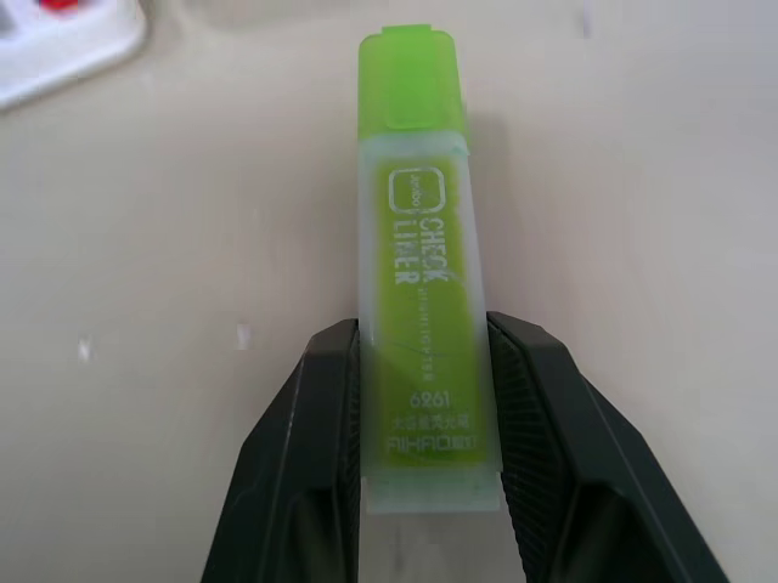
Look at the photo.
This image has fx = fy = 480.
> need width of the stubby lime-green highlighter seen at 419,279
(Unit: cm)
About 2.2 cm
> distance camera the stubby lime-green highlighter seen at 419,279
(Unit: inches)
About 3.4 in
